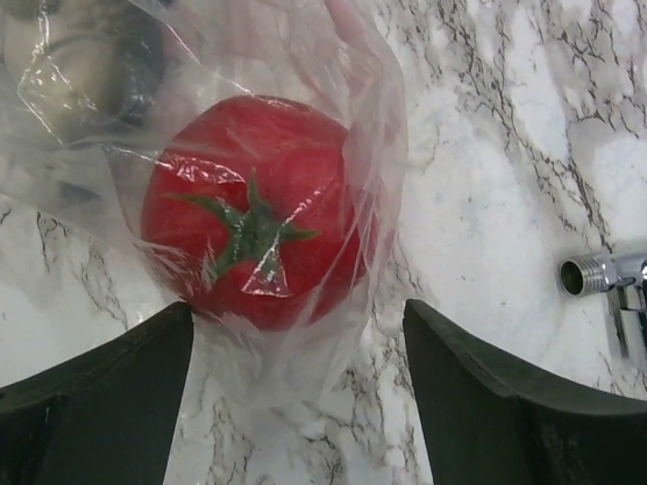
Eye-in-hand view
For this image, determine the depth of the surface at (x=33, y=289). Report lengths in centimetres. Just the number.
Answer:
19.1
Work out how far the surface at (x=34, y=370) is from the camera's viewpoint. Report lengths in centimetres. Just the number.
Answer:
19.1
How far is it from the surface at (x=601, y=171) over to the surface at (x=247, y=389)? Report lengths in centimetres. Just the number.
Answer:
20.1
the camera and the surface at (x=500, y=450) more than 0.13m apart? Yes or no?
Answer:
no
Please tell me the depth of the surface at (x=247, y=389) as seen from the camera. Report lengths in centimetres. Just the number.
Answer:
20.4
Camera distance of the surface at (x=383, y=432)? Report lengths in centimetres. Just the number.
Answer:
21.2
